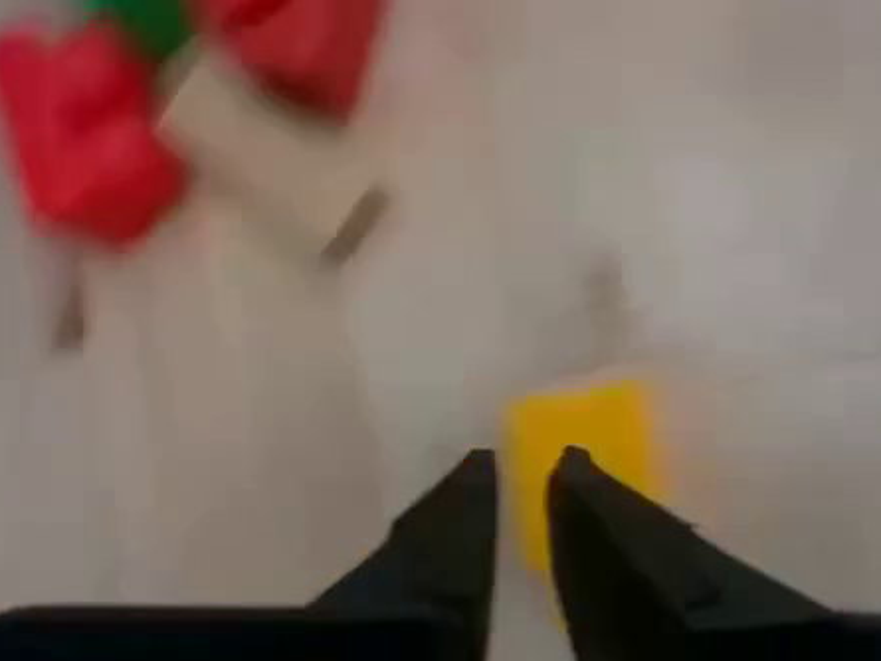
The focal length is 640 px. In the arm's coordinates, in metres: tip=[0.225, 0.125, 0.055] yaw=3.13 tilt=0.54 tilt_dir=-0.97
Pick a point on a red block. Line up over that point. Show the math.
Red block: pixel (70, 86)
Going straight down, the gripper lands at: (584, 447)
Gap right in the image ≈ -0.142 m
Gap up in the image ≈ 0.102 m
Image right, in the arm's axes = (cos(yaw), sin(yaw)) = (cos(3.13), sin(3.13)) = (-1.000, 0.012)
Image up, in the arm's axes = (-sin(yaw), cos(yaw)) = (-0.012, -1.000)
Move = gap right × image right + gap up × image up = -0.142 × (-1.000, 0.012) + 0.102 × (-0.012, -1.000) = (0.141, -0.104) m
Target = tip + move = (0.225, 0.125) + (0.141, -0.104) = (0.366, 0.021) m
Distance to move = √(0.141² + (-0.104)²) = 0.175 m
Lined up before the move (within 0.02 m)? 0.175 ≥ 0.02, so no
